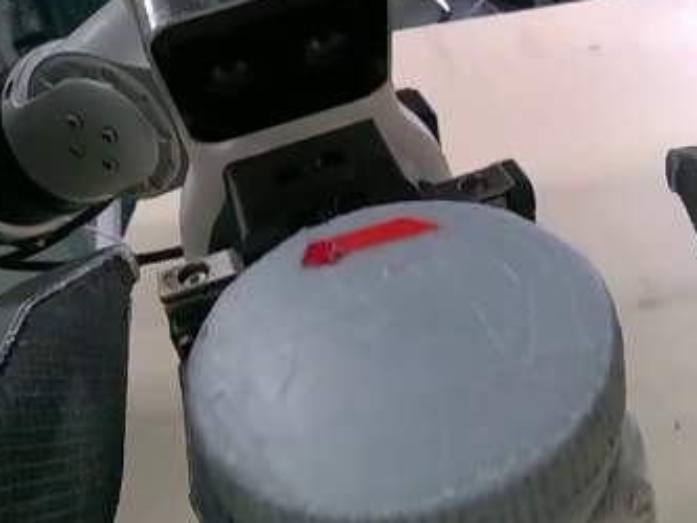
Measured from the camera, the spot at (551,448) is 0.079 metres away.
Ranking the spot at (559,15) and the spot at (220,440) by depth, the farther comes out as the spot at (559,15).
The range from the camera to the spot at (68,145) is 0.264 metres.
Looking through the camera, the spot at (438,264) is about 0.092 metres away.
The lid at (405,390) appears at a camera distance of 0.081 metres.
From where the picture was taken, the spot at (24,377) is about 0.073 metres away.
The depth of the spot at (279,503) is 0.080 metres.
